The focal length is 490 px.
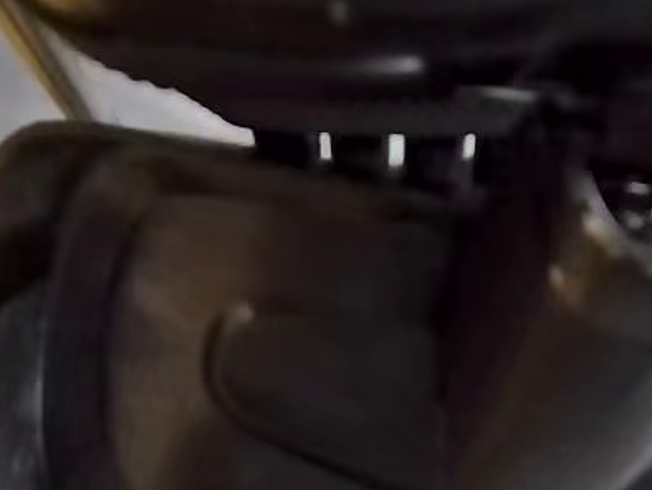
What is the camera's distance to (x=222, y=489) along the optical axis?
118 millimetres

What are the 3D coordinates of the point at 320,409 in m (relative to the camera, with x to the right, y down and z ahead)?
(-0.001, 0.037, 0.109)

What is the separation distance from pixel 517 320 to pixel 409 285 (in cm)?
4.1

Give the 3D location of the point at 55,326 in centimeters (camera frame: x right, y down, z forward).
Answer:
(-6.5, 2.0, 12.6)

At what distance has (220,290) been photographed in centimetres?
11.2

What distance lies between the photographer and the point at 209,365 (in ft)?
0.380

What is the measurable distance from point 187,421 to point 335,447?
0.036 metres

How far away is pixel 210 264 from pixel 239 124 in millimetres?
48

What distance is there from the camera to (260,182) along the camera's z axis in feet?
0.350

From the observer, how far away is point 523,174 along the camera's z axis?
0.200 ft

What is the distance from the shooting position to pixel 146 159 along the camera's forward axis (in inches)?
4.48

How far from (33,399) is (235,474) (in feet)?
0.177

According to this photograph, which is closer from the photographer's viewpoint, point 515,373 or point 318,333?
point 515,373

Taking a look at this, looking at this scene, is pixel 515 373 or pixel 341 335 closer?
pixel 515 373

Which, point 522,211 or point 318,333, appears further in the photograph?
point 318,333

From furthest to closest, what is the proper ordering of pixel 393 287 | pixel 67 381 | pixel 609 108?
pixel 67 381
pixel 393 287
pixel 609 108

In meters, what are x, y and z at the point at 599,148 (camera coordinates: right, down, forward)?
(0.031, -0.011, 0.055)

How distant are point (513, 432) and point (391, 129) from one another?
0.046m

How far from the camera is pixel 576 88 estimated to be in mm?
52

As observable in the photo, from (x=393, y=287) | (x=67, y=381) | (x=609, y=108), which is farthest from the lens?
(x=67, y=381)

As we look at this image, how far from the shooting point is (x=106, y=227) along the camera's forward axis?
119 millimetres

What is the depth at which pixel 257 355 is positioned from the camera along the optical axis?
112 mm

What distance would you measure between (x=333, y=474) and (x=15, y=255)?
0.292ft
